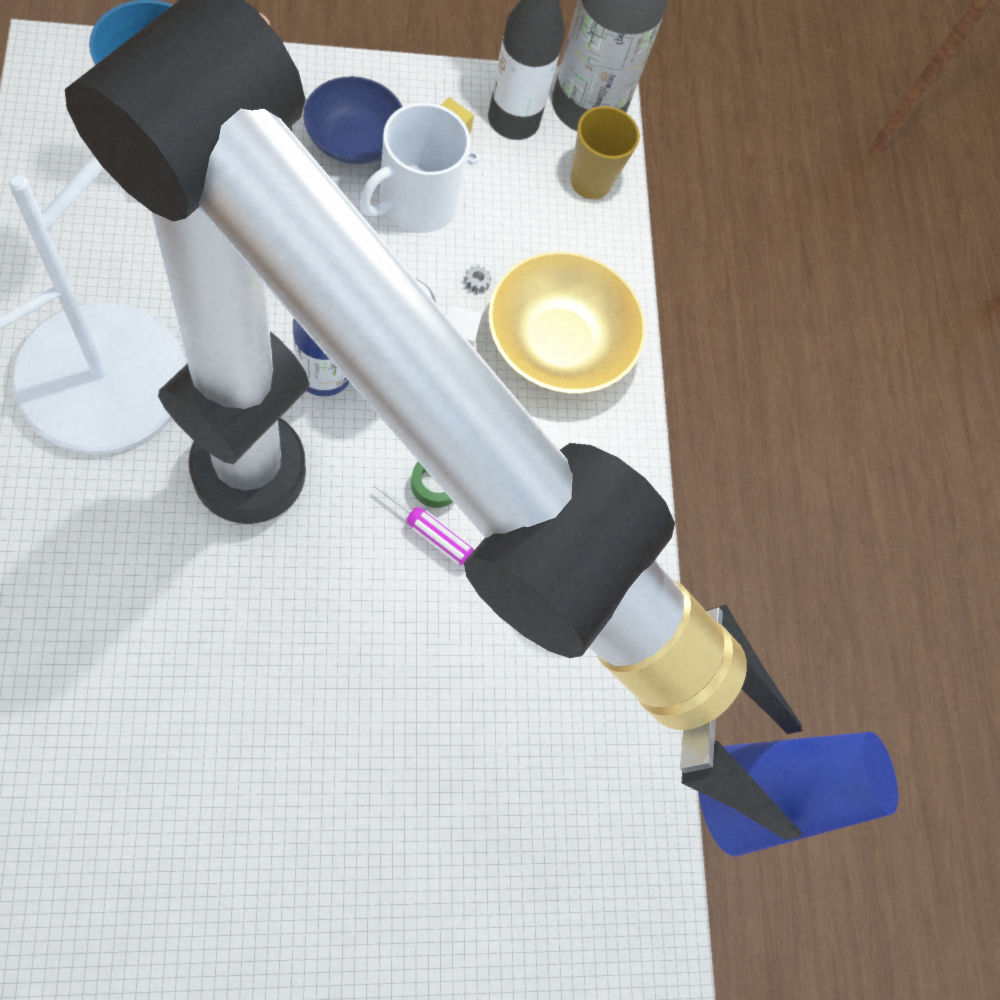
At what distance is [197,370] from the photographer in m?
0.796

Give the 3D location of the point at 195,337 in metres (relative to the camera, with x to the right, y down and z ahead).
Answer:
(-0.205, -0.110, 0.742)

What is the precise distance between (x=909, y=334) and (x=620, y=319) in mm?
1034

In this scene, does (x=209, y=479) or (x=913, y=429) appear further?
(x=913, y=429)

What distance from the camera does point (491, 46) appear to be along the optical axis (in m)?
2.062

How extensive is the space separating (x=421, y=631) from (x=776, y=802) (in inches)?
15.80

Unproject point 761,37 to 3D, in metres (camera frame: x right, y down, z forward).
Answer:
(0.515, -0.911, 2.168)

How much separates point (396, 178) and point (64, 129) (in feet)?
1.185

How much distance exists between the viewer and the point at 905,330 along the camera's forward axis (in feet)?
6.488

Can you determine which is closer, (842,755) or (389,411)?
(389,411)

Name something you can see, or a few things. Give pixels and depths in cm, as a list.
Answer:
- mug [424,150]: 117.0 cm
- gear [476,284]: 114.3 cm

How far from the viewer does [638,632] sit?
23.90 inches

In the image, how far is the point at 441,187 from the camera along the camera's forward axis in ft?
3.614

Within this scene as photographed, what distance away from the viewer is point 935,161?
6.968 feet

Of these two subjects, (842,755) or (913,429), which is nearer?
(842,755)

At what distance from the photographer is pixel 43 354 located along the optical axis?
1.046 meters

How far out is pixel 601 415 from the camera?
3.694 ft

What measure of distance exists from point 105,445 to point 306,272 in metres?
0.548
